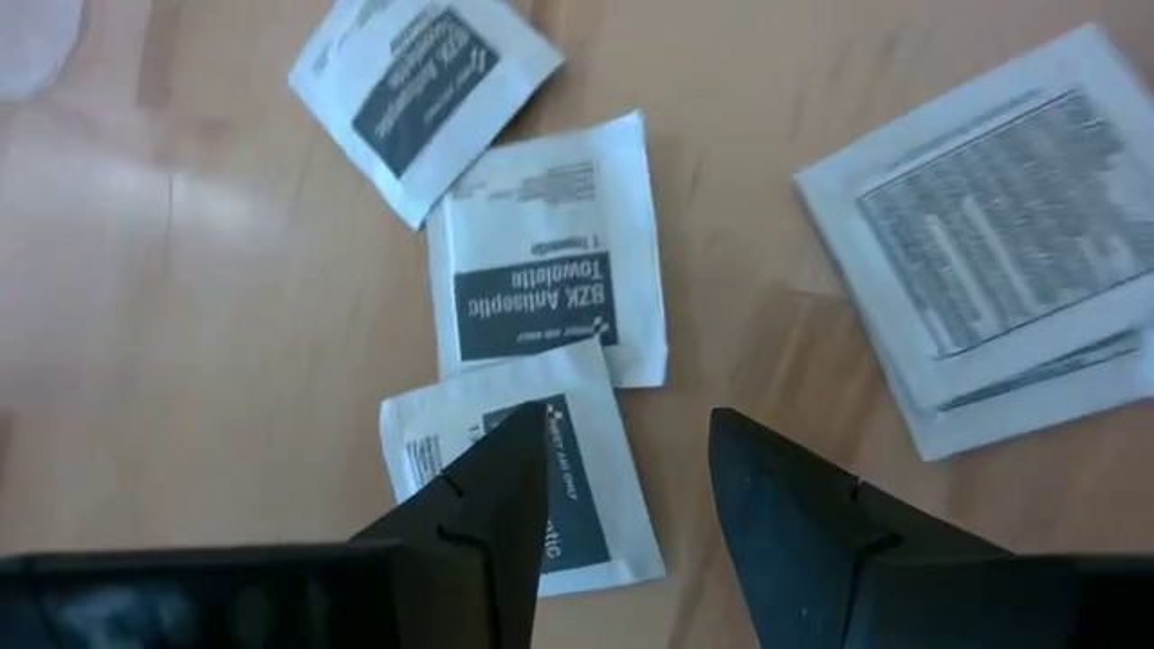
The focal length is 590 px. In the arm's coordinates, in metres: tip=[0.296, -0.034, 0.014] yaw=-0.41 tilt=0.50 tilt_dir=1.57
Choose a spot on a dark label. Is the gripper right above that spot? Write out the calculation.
Dark label: pixel (570, 494)
Where the gripper would land: (644, 426)
Gap right in the image ≈ -0.016 m
Gap up in the image ≈ -0.015 m
Image right, in the arm's axes = (cos(yaw), sin(yaw)) = (cos(-0.41), sin(-0.41)) = (0.917, -0.399)
Image up, in the arm's axes = (-sin(yaw), cos(yaw)) = (0.399, 0.917)
Move = gap right * image right + gap up * image up = -0.016 * (0.917, -0.399) + (-0.015) * (0.399, 0.917) = (-0.021, -0.007) m
New position = tip + move = (0.296, -0.034) + (-0.021, -0.007) = (0.275, -0.041) m
Distance to move = sqrt((-0.021)^2 + (-0.007)^2) = 0.022 m
Lined up (within 0.02 m)? 0.022 >= 0.02, so no
